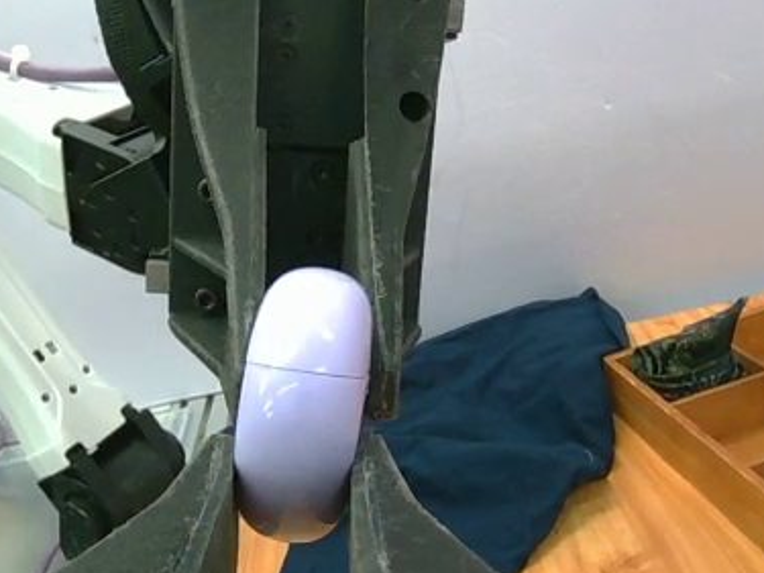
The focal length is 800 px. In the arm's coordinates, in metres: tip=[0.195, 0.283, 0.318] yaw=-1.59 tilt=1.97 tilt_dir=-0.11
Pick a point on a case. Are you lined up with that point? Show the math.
Case: at (302, 386)
Spot straight below the gripper: (297, 453)
Gap right in the image ≈ 0.006 m
Gap up in the image ≈ -0.016 m, after correcting for the viewing angle (in raw pixels, the point is above the landing spot)
Image right, in the arm's axes = (cos(yaw), sin(yaw)) = (cos(-1.59), sin(-1.59)) = (-0.019, -1.000)
Image up, in the arm's axes = (-sin(yaw), cos(yaw)) = (1.000, -0.019)
Move = gap right × image right + gap up × image up = 0.006 × (-0.019, -1.000) + (-0.016) × (1.000, -0.019) = (-0.016, -0.006) m
Goal = tip + move = (0.195, 0.283) + (-0.016, -0.006) = (0.179, 0.277) m
Distance to move = √((-0.016)² + (-0.006)²) = 0.017 m
Lined up (within 0.02 m)? 0.017 < 0.02, so yes
